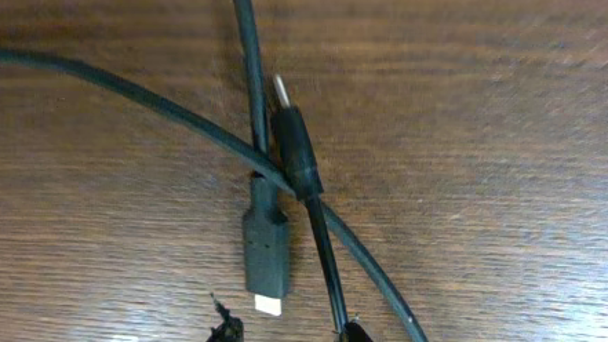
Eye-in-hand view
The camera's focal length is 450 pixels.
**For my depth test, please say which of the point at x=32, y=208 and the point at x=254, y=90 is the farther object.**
point at x=32, y=208

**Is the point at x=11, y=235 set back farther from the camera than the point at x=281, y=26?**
yes

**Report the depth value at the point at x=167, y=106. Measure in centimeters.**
11

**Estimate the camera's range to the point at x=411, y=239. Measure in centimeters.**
12

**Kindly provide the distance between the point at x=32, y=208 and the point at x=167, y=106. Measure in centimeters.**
6

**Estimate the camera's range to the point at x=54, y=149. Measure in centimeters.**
13

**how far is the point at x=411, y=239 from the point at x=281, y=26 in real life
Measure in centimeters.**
6

